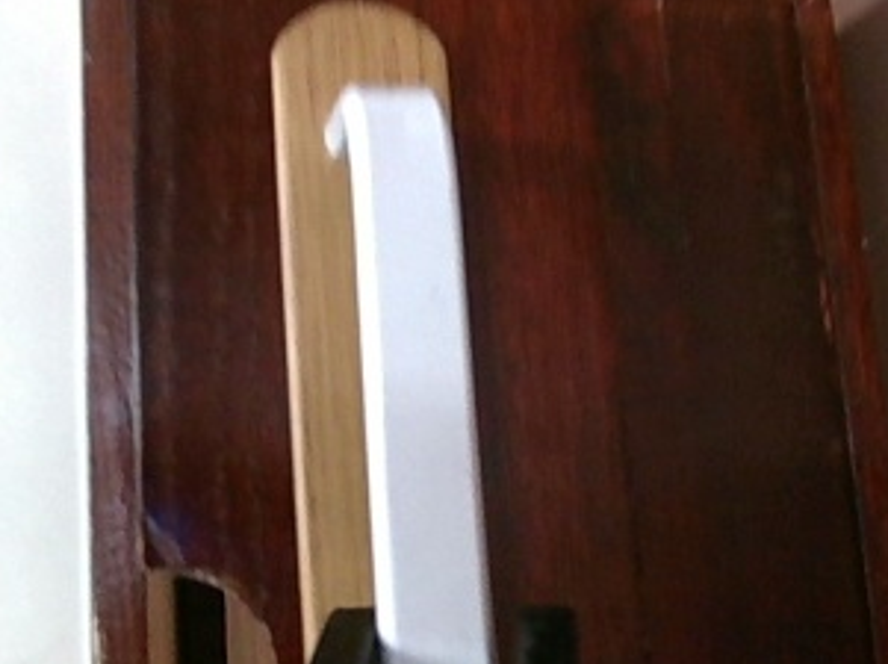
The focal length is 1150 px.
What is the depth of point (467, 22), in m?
0.202
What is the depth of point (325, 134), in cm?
17.6
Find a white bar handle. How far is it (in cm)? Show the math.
Location: (423, 500)
Endpoints: (372, 516), (480, 507)
Apparent size = √((480 − 372)² + (516 − 507)²) = 108 px
Physical size ≈ 1.4 cm
Depth = focal length × physical size / apparent size = 1150 × 1.4 / 108 = 14.9 cm
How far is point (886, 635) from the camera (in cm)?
29.9
